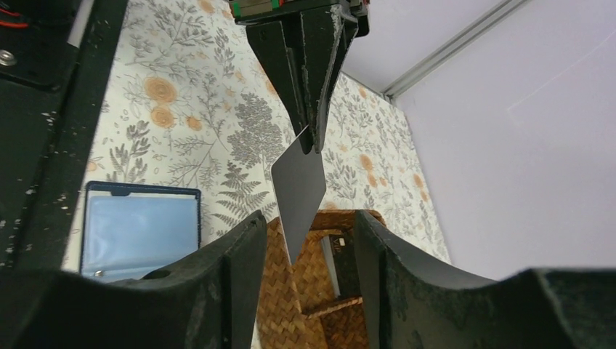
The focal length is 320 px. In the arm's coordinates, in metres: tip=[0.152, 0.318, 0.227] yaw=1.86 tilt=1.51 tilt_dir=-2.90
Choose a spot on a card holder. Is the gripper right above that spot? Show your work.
Card holder: pixel (142, 225)
Going straight down, the gripper lands at: (296, 223)
Offset right in the image ≈ -0.037 m
Offset up in the image ≈ 0.061 m
Image right, in the arm's axes = (cos(yaw), sin(yaw)) = (cos(1.86), sin(1.86)) = (-0.285, 0.958)
Image up, in the arm's axes = (-sin(yaw), cos(yaw)) = (-0.958, -0.285)
Move = offset right * image right + offset up * image up = -0.037 * (-0.285, 0.958) + 0.061 * (-0.958, -0.285) = (-0.048, -0.053) m
Target = tip + move = (0.152, 0.318) + (-0.048, -0.053) = (0.104, 0.265) m
Distance to move = sqrt((-0.048)^2 + (-0.053)^2) = 0.072 m
Lined up (within 0.02 m)? 0.072 >= 0.02, so no
